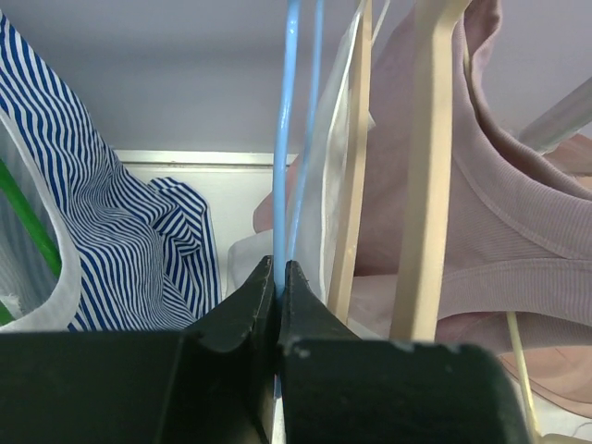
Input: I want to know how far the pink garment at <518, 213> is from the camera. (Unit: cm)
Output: 17.2
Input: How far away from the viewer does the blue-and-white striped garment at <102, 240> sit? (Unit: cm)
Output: 26.2
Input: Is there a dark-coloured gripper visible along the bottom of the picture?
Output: Yes, a dark gripper is visible along the bottom of the picture.
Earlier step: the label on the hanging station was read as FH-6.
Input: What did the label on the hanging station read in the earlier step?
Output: FH-6
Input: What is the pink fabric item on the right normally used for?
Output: Being worn as clothing
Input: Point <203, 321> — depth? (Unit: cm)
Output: 8.4
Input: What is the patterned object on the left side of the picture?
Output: It is a garment with dark blue and white stripes.
